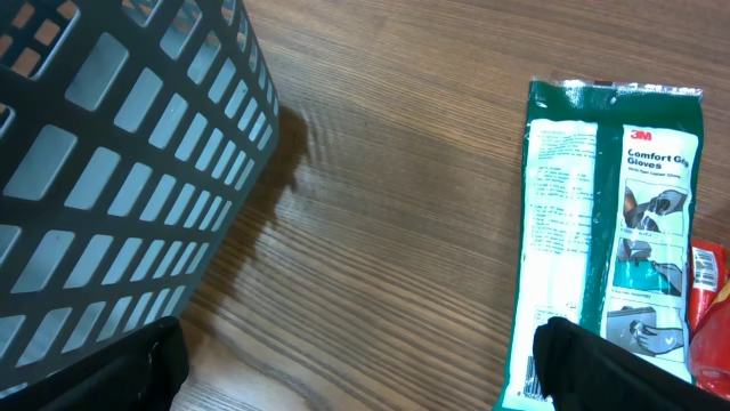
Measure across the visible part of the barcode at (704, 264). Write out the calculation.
True size: about 3.0 cm
Edge pixels: (704, 250), (705, 289)
Apparent size = sqrt((705 - 704)^2 + (289 - 250)^2) = 39 px
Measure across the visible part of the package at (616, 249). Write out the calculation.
True size: about 12.6 cm
Edge pixels: (520, 244), (688, 253)
Apparent size = sqrt((688 - 520)^2 + (253 - 244)^2) = 168 px
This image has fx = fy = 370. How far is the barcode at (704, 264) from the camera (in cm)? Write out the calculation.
Depth = focal length * true size / apparent size = 370 * 3.0 / 39 = 28.5 cm
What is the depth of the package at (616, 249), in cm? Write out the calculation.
Depth = focal length * true size / apparent size = 370 * 12.6 / 168 = 27.8 cm
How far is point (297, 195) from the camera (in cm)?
33.6
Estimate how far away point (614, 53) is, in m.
0.336
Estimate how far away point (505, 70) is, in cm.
34.2
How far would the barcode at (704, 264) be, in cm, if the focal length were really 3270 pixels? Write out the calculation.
Depth = focal length * true size / apparent size = 3270 * 3.0 / 39 = 251.5 cm
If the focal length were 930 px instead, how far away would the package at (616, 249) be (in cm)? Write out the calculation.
Depth = focal length * true size / apparent size = 930 * 12.6 / 168 = 69.8 cm
